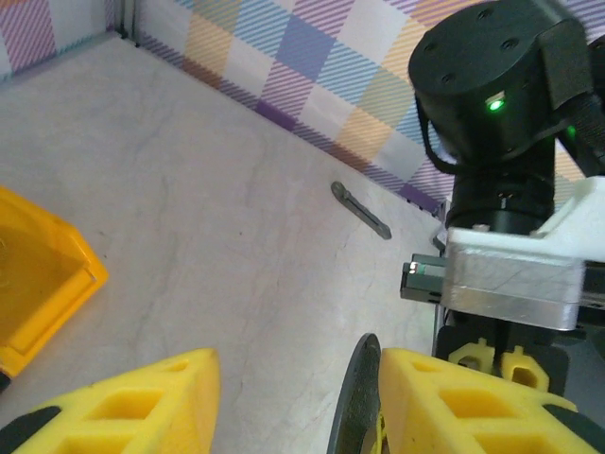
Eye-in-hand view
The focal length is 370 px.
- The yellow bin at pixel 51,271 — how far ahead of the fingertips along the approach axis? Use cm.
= 26.7
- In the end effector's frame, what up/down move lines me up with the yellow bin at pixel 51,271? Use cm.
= 14.3 down
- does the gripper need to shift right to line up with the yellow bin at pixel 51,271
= No.
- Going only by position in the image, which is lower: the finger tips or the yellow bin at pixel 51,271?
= The finger tips.
